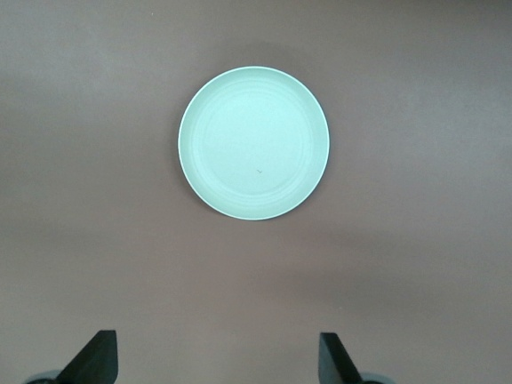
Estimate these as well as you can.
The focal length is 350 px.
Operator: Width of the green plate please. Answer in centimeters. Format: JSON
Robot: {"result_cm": 22.6}
